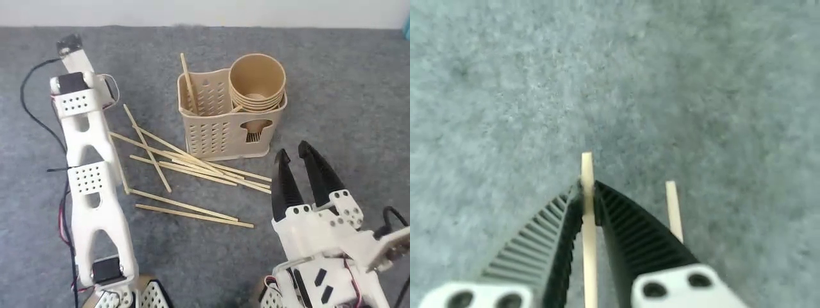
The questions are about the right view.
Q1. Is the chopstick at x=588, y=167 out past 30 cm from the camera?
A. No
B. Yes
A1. A.

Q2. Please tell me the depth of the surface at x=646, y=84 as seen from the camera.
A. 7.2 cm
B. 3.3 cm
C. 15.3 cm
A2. C.

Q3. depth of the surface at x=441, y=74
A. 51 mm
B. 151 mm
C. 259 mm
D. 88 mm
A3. B.

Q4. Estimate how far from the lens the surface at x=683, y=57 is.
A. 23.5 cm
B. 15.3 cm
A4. B.

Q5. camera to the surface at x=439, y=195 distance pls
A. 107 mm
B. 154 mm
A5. B.

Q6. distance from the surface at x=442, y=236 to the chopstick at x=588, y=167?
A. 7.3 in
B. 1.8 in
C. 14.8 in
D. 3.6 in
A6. D.

